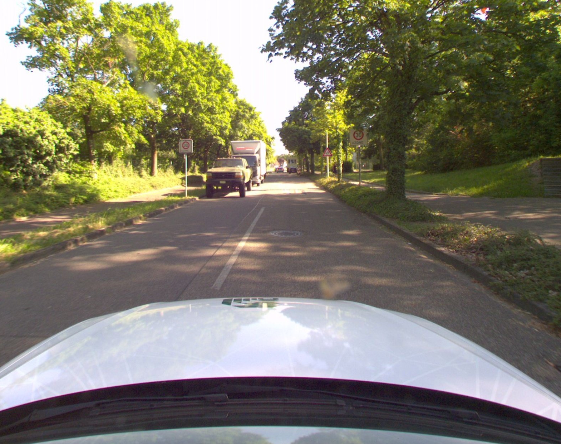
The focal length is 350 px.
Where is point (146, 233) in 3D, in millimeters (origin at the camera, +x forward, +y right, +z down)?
(8206, -3264, 263)

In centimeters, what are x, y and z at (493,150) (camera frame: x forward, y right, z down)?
(2149, 1244, -427)

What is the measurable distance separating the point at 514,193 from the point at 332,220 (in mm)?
9163

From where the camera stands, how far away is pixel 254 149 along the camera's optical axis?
26496 mm

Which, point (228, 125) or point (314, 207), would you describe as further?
point (228, 125)

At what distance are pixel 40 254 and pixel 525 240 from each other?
808 centimetres

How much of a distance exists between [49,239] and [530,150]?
21.6 metres

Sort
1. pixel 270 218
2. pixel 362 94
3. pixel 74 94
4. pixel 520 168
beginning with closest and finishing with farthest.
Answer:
1. pixel 270 218
2. pixel 362 94
3. pixel 74 94
4. pixel 520 168

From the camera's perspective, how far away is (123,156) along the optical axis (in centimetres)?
2104

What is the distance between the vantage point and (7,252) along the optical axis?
230 inches

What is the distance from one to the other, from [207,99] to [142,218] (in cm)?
1616

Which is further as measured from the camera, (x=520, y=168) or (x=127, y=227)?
(x=520, y=168)

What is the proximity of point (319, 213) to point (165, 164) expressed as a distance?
21067 mm

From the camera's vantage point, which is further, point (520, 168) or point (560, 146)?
point (560, 146)

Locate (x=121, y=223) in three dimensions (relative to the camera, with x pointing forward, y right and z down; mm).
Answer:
(9077, -4309, 46)

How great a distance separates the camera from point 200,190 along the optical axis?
69.1 ft

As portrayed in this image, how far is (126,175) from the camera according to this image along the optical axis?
19828 millimetres

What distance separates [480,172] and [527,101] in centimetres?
521

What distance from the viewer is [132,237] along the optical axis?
777 cm

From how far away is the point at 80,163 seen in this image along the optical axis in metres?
15.4

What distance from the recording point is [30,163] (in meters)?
12.1

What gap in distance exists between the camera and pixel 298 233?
26.6 ft

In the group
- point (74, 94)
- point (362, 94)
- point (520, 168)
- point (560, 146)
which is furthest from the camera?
point (560, 146)
